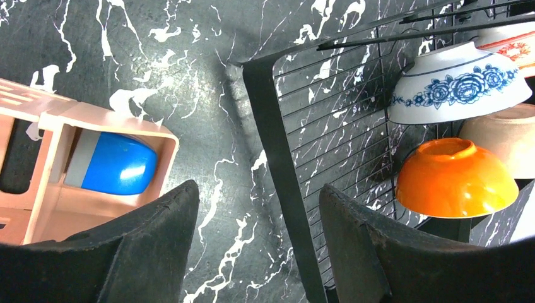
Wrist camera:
> Is more or less of the blue-patterned bowl located at (463, 83) found on the photo's left half than on its right half?
less
> Suppose the left side of the image were blacked out. Would the blue-patterned bowl located at (463, 83) be hidden?
no
